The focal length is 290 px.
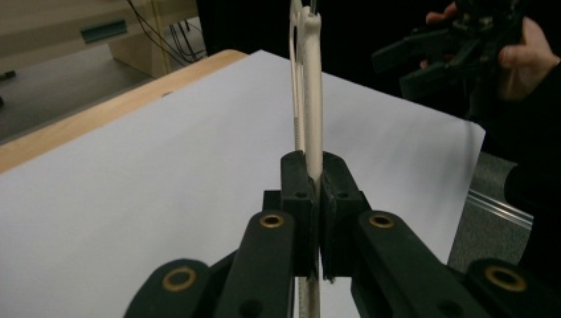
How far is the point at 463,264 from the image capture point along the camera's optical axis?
40.08 inches

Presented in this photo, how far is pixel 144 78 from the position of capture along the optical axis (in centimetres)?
177.6

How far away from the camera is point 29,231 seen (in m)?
0.31

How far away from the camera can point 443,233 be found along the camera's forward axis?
1.085 feet

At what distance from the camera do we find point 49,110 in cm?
148.8

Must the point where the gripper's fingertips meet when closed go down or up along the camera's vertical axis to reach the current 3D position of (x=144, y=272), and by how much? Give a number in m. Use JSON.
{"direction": "down", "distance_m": 0.104}

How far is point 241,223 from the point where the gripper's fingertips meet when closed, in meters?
0.23

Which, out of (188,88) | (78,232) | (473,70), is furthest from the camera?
(188,88)

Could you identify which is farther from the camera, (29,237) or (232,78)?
(232,78)

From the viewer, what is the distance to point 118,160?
39.4cm

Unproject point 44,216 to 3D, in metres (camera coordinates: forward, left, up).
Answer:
(0.323, 0.268, -0.065)

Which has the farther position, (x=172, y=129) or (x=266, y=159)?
(x=172, y=129)

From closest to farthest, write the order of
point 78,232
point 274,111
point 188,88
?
point 78,232, point 274,111, point 188,88

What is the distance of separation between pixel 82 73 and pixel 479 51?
2130mm

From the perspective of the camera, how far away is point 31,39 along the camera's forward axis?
3.795 ft

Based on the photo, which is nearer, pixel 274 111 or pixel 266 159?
pixel 266 159

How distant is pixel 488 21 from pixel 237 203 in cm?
32.5

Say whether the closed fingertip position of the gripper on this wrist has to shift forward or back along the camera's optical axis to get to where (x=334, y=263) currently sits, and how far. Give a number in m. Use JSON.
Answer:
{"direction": "back", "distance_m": 0.032}

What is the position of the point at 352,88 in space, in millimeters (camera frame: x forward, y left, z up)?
(574, -144, 142)

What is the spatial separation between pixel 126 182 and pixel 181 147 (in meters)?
0.09

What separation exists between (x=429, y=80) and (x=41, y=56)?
1.53m

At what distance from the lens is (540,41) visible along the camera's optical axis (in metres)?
0.28

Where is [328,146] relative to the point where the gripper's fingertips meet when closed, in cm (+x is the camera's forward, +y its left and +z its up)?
(32.6, -6.4, 2.7)

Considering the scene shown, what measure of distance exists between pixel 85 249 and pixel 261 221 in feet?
1.02

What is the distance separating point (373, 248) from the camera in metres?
0.06

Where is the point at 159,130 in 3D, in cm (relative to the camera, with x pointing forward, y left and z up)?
(44.7, 18.9, 4.5)

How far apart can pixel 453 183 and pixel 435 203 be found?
5.2 centimetres
